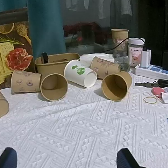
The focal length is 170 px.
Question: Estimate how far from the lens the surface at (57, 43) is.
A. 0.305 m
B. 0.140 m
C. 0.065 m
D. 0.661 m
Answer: D.

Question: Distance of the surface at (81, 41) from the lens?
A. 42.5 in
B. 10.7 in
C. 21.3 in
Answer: A.

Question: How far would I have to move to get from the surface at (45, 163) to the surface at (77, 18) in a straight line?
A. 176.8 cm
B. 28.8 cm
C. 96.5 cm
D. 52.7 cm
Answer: C.

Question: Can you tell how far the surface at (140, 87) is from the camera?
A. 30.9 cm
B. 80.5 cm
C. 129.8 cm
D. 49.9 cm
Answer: D.

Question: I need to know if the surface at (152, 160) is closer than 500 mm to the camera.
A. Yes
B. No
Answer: A.

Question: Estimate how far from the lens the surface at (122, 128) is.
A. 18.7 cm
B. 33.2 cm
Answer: B.

